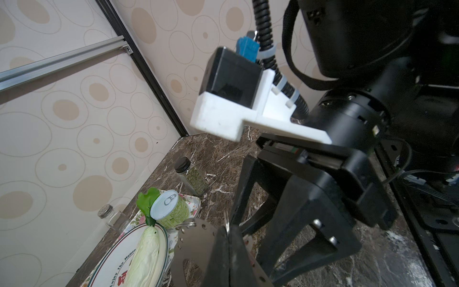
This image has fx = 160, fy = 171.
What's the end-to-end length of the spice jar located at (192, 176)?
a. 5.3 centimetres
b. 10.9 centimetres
b. 10.9 centimetres
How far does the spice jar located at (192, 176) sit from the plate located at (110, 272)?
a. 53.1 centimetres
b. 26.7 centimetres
b. 26.7 centimetres
